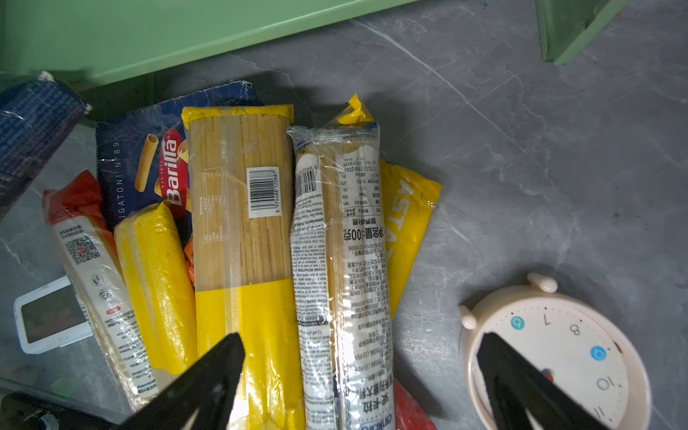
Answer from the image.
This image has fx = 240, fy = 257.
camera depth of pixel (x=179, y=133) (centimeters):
25
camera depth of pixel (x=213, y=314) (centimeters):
18
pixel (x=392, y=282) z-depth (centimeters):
23
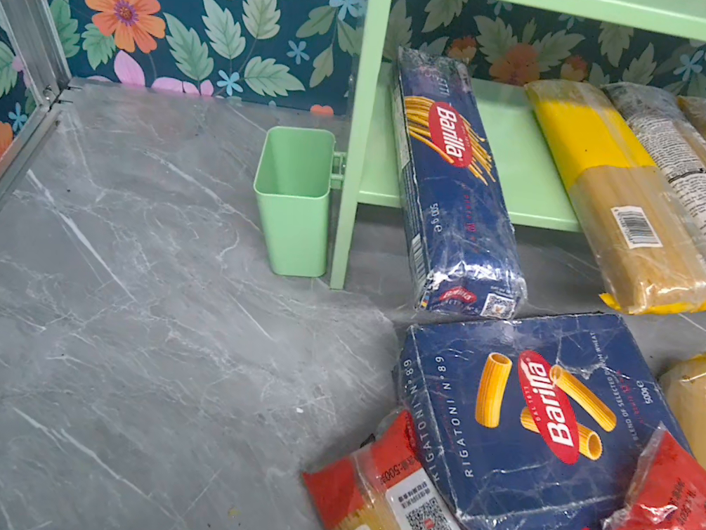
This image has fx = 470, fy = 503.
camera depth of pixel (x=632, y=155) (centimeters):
38
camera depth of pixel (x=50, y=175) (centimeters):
52
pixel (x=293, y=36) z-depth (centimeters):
62
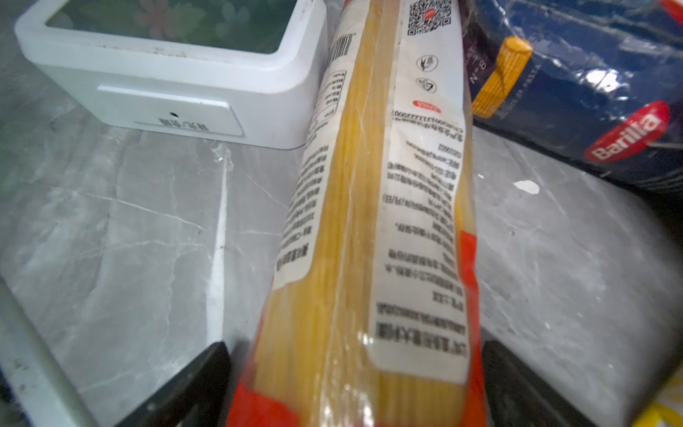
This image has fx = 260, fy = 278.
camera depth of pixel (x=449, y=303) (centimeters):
7
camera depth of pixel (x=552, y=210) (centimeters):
13
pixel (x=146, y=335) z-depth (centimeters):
11
